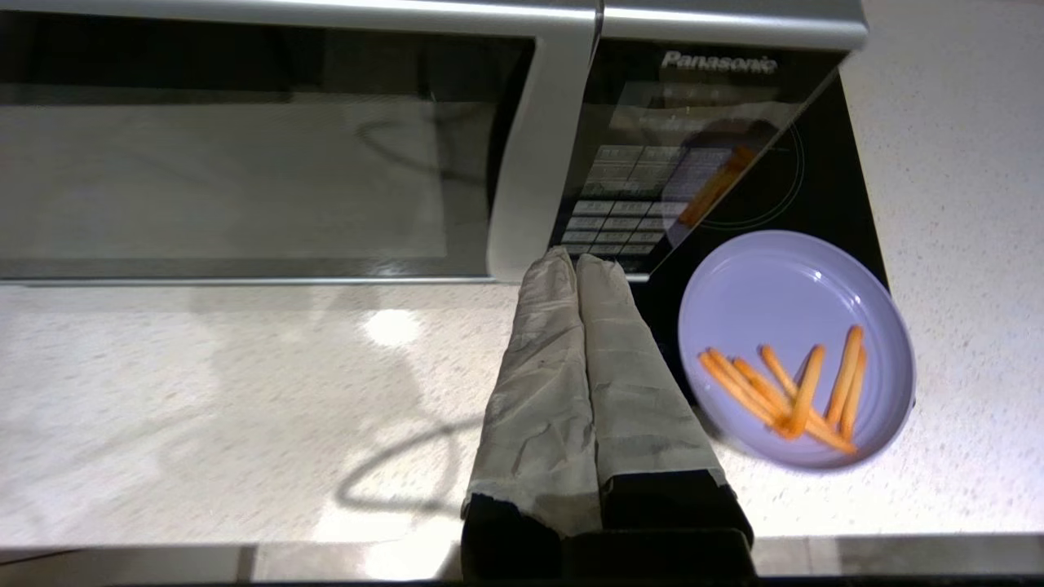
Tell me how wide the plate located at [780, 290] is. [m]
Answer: 0.198 m
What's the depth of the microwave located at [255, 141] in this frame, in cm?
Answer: 25.0 cm
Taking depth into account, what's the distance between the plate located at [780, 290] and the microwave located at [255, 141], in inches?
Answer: 16.4 in
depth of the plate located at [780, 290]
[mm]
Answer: 462 mm
